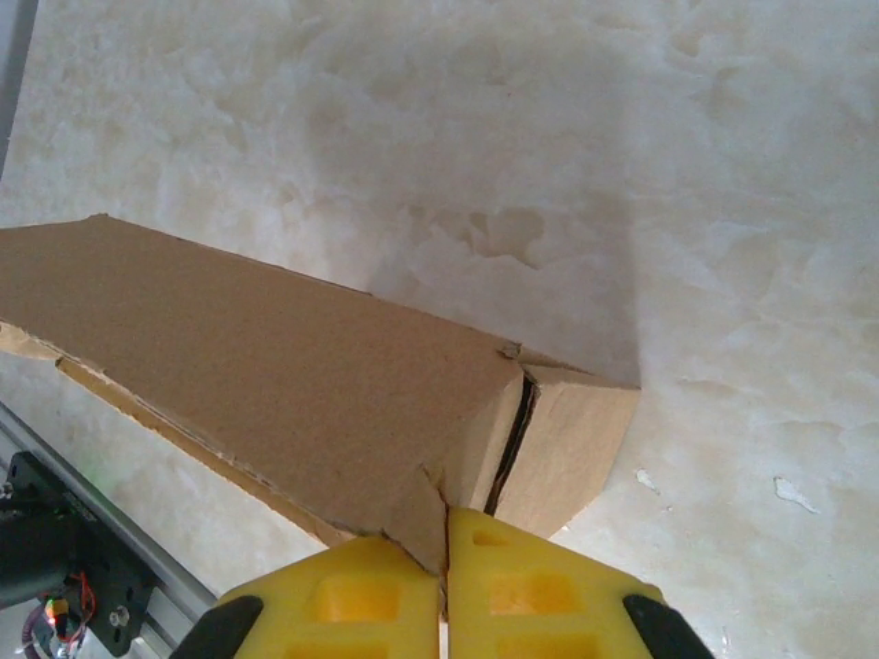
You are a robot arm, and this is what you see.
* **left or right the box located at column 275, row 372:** Left
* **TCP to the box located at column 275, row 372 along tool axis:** 25 mm
